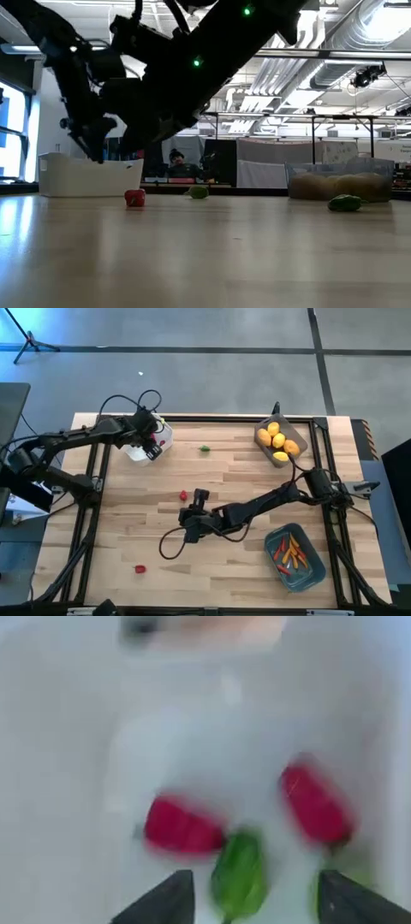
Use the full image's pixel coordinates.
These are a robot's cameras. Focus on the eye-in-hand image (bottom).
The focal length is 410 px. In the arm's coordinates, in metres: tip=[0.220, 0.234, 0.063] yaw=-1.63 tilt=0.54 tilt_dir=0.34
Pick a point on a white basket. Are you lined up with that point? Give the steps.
White basket: pixel (22, 779)
Where the gripper would land: (284, 887)
Gap right in the picture ≈ -0.084 m
Gap up in the picture ≈ 0.038 m
Picture right, in the arm's axes = (cos(yaw), sin(yaw)) = (cos(-1.63), sin(-1.63)) = (-0.059, -0.998)
Picture up, in the arm's axes = (-sin(yaw), cos(yaw)) = (0.998, -0.059)
Move = gap right × picture right + gap up × picture up = -0.084 × (-0.059, -0.998) + 0.038 × (0.998, -0.059) = (0.043, 0.082) m
Target = tip + move = (0.220, 0.234) + (0.043, 0.082) = (0.263, 0.316) m
Length of the move = √(0.043² + 0.082²) = 0.093 m
Lined up (within 0.02 m)? 0.093 ≥ 0.02, so no
